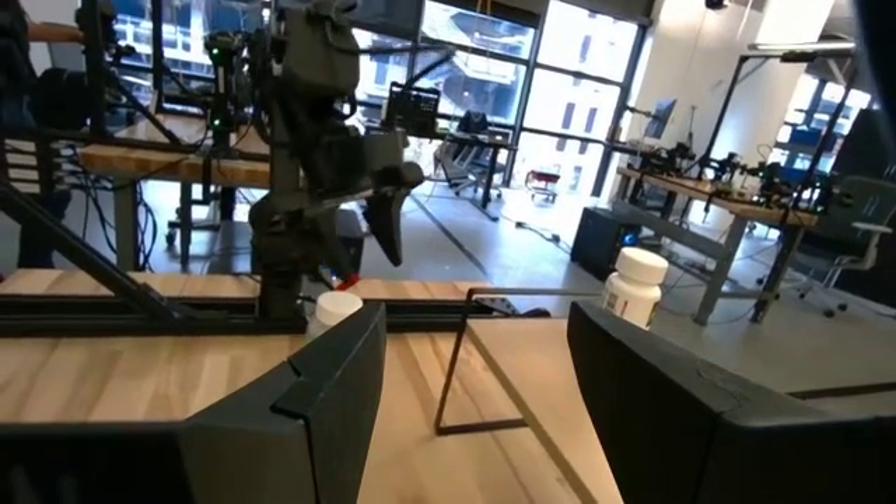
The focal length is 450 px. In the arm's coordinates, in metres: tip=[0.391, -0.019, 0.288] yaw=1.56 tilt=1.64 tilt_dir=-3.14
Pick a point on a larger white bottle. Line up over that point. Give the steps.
Larger white bottle: at (637, 284)
Where the gripper would land: below the picture
Offset right in the picture ≈ 0.176 m
Offset up in the picture ≈ 0.279 m
Picture right, in the arm's axes = (cos(yaw), sin(yaw)) = (cos(1.56), sin(1.56)) = (0.011, 1.000)
Picture up, in the arm's axes = (-sin(yaw), cos(yaw)) = (-1.000, 0.011)
Move = offset right * picture right + offset up * picture up = 0.176 * (0.011, 1.000) + 0.279 * (-1.000, 0.011) = (-0.277, 0.179) m
Target = tip + move = (0.391, -0.019) + (-0.277, 0.179) = (0.114, 0.160) m
Distance to move = sqrt((-0.277)^2 + 0.179^2) = 0.330 m
Lined up before moving (within 0.02 m)? 0.330 >= 0.02, so no
